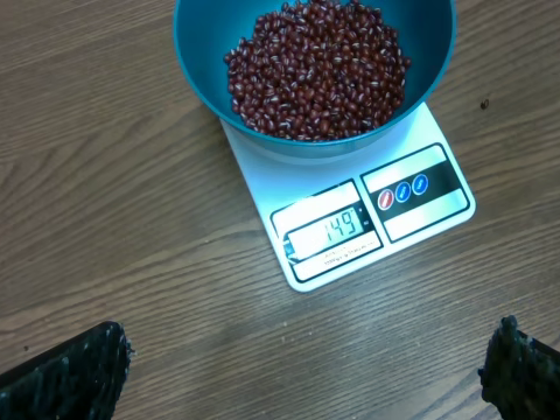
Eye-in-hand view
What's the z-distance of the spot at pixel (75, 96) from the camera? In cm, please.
34.7 cm
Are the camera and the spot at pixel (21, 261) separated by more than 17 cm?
Yes
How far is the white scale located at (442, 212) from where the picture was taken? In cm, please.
27.3 cm
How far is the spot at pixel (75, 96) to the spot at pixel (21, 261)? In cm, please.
14.6 cm
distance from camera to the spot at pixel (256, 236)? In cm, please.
29.9 cm
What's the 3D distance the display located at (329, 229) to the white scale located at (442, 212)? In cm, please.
8.5 cm
